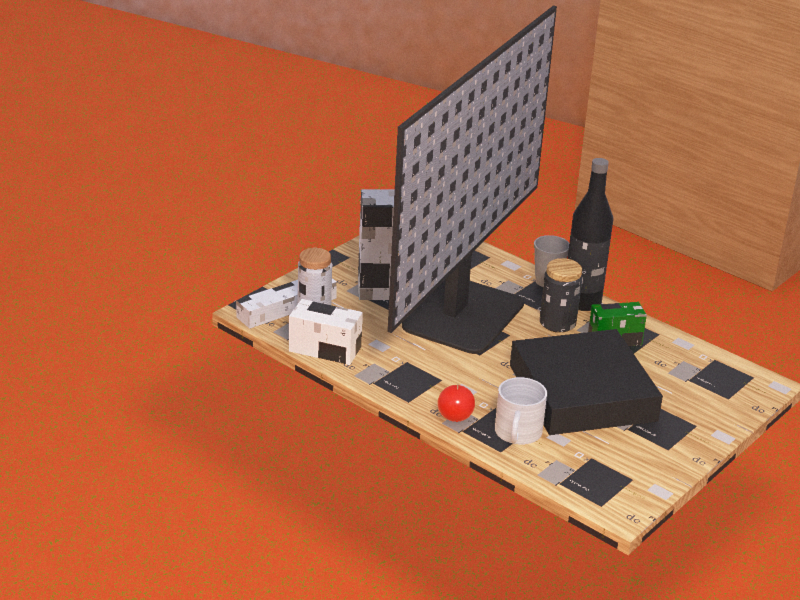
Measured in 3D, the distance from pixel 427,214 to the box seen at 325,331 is 0.30 m.
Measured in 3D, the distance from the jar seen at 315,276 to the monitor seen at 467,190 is 0.32 m.
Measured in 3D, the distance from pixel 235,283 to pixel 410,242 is 2.18 m.
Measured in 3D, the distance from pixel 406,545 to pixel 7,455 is 1.06 m.
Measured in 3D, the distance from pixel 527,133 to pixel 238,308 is 0.64 m.
